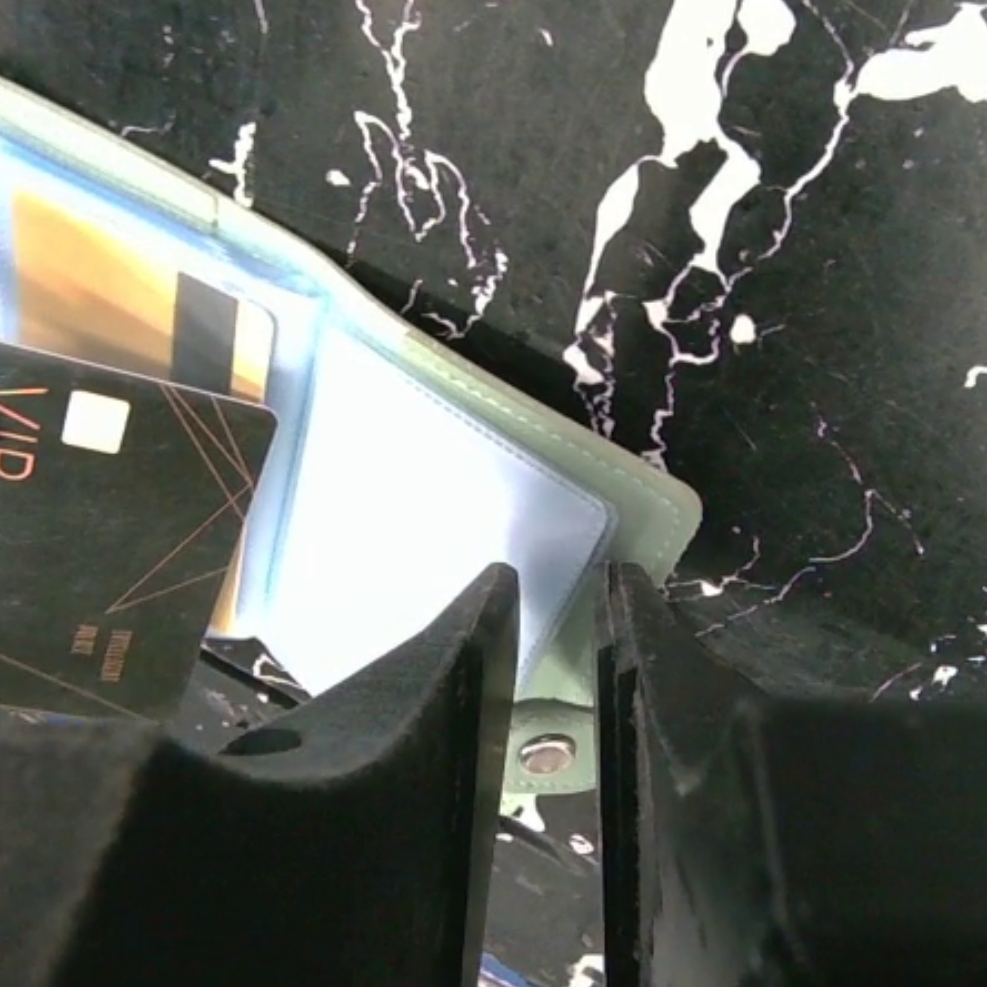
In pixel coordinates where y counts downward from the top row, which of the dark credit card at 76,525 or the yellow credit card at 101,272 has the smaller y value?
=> the yellow credit card
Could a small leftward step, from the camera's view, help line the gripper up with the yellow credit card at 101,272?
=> yes
